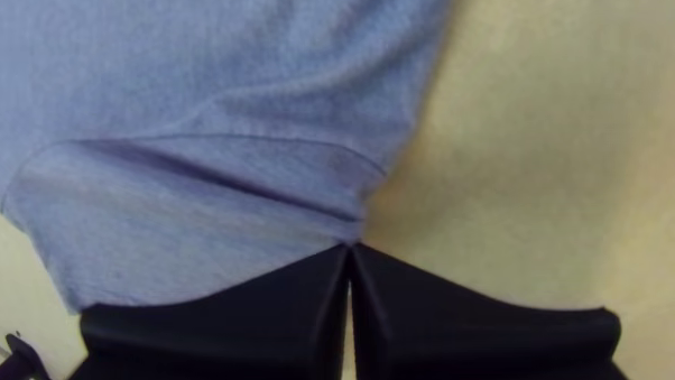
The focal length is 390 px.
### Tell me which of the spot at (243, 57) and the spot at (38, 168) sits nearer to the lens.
the spot at (243, 57)

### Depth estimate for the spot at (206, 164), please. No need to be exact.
150 mm

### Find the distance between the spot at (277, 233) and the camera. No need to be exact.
158 mm

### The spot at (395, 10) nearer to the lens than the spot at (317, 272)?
no

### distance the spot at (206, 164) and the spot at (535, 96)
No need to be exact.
134 mm

